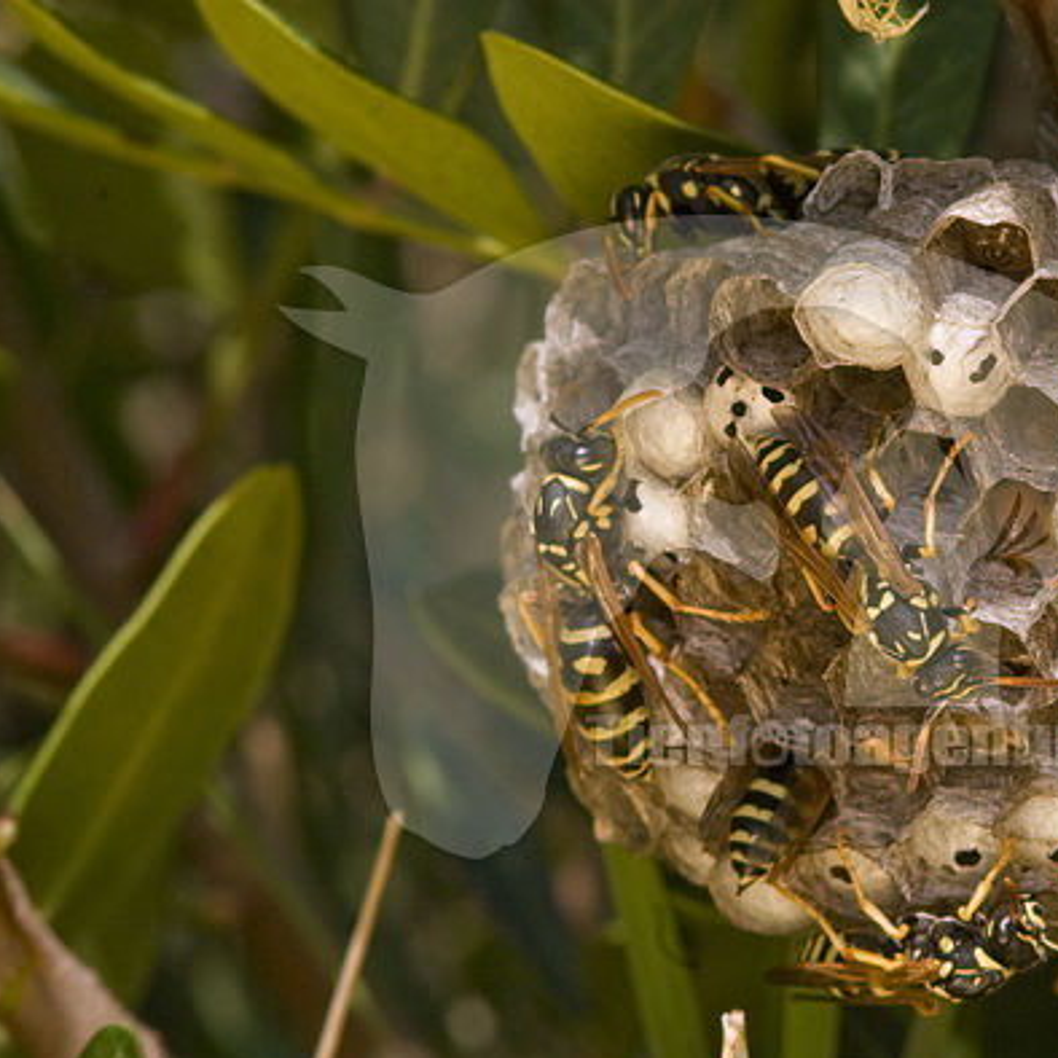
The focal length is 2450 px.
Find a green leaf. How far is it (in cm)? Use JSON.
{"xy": [157, 712], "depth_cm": 11.9}
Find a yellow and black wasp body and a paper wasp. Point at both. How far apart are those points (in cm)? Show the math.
Yellow and black wasp body: at (600, 597), depth ≈ 10.3 cm
Paper wasp: at (866, 557), depth ≈ 9.9 cm
Offset in the image plane ≈ 1.1 cm
Depth offset = 10.3 − 9.9 = 0.4 cm
Straight-line distance = √(offset in the image plane² + depth offset²) = √(1.1² + 0.4²) = 1.2 cm
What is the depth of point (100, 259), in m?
0.140
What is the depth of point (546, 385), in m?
0.105
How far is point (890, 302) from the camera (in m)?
0.097
